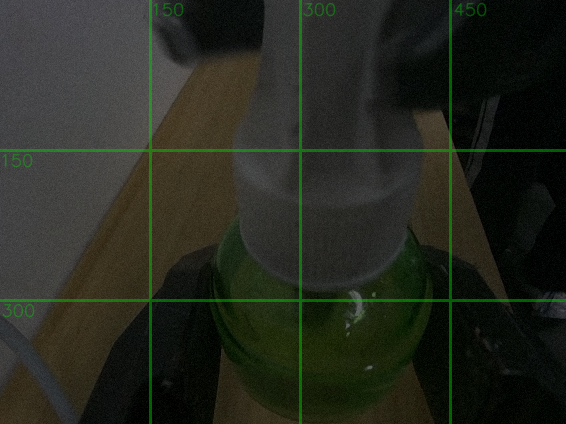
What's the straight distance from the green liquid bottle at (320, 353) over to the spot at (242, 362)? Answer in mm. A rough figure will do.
About 16 mm.

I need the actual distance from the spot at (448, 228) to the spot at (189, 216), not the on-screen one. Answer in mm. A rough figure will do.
About 187 mm.

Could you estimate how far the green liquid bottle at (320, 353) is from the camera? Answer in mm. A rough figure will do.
About 64 mm.

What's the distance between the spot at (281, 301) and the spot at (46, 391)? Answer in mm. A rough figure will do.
About 190 mm.

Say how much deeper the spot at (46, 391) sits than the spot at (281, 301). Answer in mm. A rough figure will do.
About 128 mm.

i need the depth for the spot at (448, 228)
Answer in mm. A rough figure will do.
About 278 mm.

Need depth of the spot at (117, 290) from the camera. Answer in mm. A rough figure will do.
About 244 mm.

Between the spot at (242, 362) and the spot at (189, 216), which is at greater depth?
The spot at (189, 216).

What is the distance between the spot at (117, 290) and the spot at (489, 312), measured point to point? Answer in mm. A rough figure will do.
About 229 mm.

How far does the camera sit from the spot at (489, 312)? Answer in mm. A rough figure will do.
About 63 mm.

